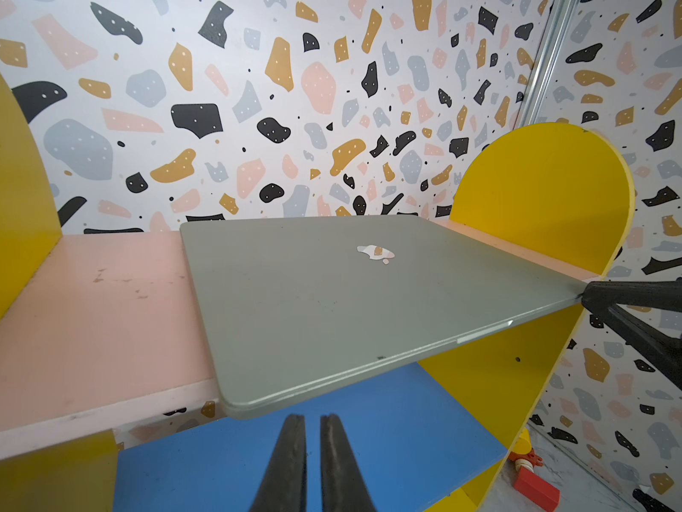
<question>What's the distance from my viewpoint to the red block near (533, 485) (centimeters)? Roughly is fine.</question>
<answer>51 centimeters</answer>
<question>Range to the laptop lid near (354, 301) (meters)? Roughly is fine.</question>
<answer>0.17 meters</answer>
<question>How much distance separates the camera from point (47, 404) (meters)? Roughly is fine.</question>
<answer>0.10 meters</answer>
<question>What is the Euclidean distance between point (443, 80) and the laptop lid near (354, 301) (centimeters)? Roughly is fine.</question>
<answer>48 centimeters</answer>
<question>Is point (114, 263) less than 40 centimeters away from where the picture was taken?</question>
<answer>Yes</answer>
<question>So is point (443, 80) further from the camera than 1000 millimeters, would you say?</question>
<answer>No</answer>
